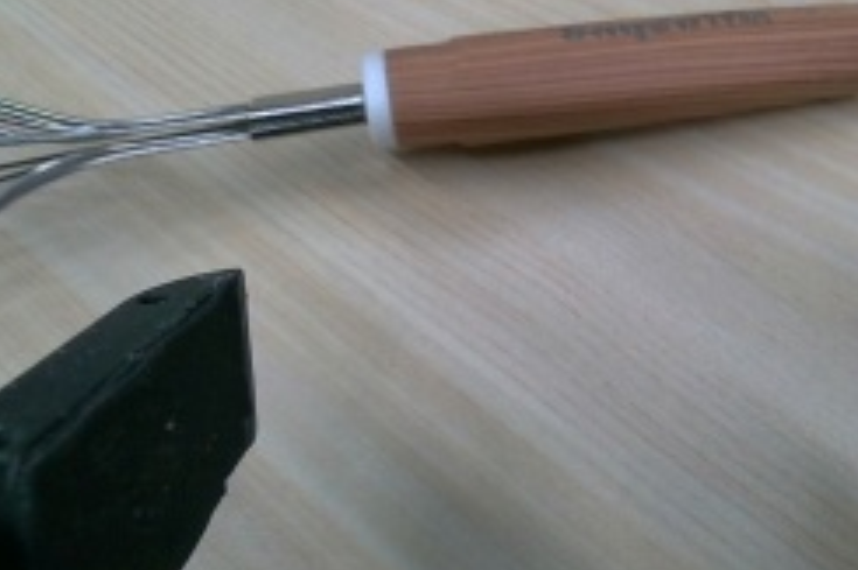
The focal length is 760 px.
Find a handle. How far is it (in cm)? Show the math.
Pixel: (597, 75)
Endpoints: (683, 16), (694, 117)
Span in pixels = √((694 − 683)² + (117 − 16)²) = 102 px
True span ≈ 1.8 cm
Distance from the camera = focal length × true span ÷ span in pixels = 760 × 1.8 ÷ 102 = 13.4 cm
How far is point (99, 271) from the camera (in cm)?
13.8
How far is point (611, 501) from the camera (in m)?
0.114
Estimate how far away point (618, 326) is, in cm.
12.9
